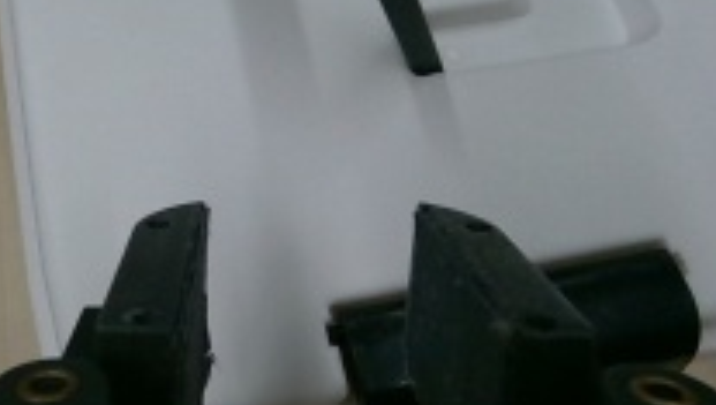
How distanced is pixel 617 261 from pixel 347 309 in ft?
0.181

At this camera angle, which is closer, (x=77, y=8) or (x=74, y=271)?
(x=74, y=271)

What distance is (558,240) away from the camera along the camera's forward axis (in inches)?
6.27

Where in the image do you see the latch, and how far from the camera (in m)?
(624, 309), 0.154 m

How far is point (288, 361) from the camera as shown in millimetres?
141

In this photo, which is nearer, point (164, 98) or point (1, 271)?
point (164, 98)

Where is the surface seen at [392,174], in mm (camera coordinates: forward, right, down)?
(158, 6, -6)

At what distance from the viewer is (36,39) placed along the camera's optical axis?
15.8 centimetres

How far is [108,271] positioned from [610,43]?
12.4 centimetres

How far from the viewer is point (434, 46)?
16.1cm

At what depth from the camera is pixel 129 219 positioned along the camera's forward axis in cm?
14.5

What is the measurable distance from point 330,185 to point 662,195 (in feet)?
0.226

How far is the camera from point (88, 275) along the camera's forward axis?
133 millimetres

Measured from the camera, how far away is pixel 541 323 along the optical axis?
78 mm

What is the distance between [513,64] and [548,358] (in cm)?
10.8

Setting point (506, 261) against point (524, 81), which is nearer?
point (506, 261)

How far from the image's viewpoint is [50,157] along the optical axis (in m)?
0.148

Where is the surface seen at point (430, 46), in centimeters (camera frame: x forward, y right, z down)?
(16.0, 1.4, -3.2)
